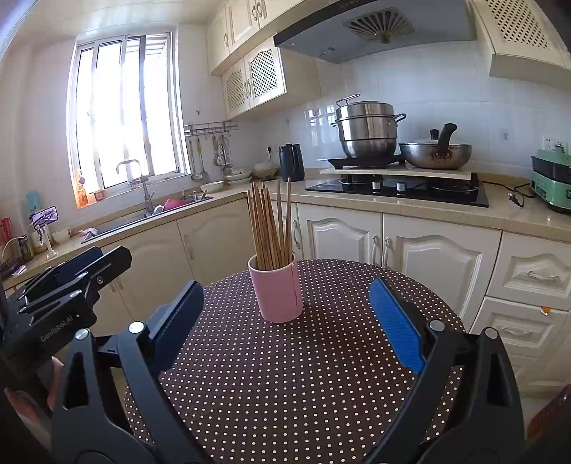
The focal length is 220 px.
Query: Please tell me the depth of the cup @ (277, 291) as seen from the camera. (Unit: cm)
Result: Around 34.0 centimetres.
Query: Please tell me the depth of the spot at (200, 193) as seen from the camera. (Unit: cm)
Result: Around 145.5 centimetres.
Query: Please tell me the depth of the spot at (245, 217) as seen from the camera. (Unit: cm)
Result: Around 128.1 centimetres.
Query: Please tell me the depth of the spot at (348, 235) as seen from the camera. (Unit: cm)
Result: Around 81.9 centimetres.
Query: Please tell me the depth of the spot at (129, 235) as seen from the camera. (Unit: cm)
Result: Around 83.9 centimetres.
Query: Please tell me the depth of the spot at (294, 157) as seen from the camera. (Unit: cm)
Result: Around 129.6 centimetres.
